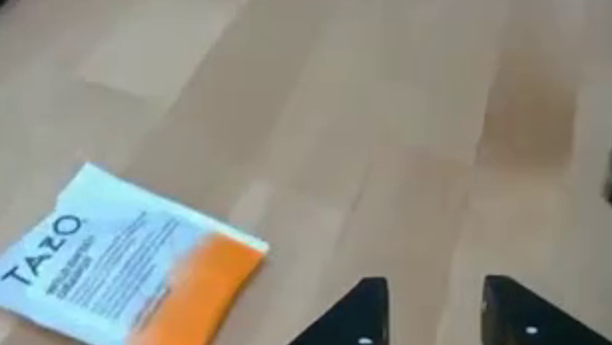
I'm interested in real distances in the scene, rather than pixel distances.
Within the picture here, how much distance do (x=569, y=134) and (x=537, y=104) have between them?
0.080 ft

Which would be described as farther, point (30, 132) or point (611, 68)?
point (611, 68)

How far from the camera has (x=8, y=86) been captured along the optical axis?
303mm

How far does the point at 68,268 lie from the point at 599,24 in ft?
1.114

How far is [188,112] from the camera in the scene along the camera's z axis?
12.09 inches

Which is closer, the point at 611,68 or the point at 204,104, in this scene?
the point at 204,104

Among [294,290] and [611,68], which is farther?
[611,68]

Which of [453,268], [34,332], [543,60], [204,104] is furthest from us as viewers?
[543,60]

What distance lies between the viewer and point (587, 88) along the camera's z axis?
0.356m

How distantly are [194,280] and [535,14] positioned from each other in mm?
274

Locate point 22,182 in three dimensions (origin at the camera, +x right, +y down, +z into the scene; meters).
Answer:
(-0.112, 0.004, 0.271)

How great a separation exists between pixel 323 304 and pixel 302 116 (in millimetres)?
101

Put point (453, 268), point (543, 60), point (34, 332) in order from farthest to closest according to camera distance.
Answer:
1. point (543, 60)
2. point (453, 268)
3. point (34, 332)

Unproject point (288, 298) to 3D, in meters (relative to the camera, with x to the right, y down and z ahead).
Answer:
(-0.006, 0.049, 0.252)

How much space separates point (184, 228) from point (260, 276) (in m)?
0.037

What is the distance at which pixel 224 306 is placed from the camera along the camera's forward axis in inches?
9.67

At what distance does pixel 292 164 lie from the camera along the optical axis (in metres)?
0.294

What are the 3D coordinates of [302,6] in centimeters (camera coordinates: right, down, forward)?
(-0.1, -9.3, 36.8)

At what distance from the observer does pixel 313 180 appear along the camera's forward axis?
0.291 metres

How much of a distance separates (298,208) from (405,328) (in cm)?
6.9

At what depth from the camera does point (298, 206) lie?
280 mm

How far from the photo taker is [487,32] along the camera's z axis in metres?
0.377

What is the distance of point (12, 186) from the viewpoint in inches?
10.60
